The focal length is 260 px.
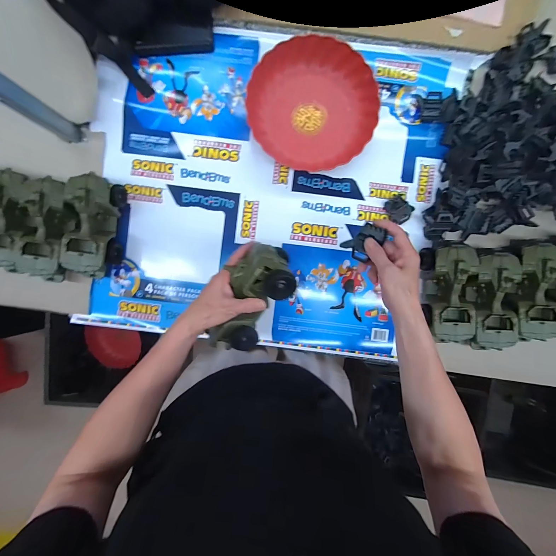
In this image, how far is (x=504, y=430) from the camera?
3.759 ft

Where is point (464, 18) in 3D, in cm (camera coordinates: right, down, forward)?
(36.4, -50.8, 50.6)

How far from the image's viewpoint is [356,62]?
1.582 ft

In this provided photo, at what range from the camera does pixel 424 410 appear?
338mm

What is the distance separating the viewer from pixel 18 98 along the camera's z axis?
41.7 centimetres

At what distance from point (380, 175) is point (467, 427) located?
448 millimetres

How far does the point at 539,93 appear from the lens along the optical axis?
18.79 inches

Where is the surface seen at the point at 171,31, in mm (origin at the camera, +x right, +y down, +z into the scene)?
(-201, -466, 490)

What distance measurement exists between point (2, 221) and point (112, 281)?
0.207 meters

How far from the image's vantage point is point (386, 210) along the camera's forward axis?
522 millimetres

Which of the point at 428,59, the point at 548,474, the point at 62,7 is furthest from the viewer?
the point at 548,474

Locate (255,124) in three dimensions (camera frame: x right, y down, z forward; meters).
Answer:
(-0.043, -0.294, 0.496)

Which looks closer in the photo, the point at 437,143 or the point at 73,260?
the point at 73,260

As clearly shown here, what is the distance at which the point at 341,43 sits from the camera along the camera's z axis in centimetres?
47.4

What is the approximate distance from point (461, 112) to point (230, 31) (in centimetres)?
48.0

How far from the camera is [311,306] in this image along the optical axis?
54.2 cm

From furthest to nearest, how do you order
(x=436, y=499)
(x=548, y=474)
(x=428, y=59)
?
(x=548, y=474) → (x=428, y=59) → (x=436, y=499)

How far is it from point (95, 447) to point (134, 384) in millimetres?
70

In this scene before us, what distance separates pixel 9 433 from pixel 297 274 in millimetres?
1843

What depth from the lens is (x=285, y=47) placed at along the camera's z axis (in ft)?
1.585

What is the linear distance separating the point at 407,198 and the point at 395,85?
0.745ft

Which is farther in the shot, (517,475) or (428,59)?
(517,475)
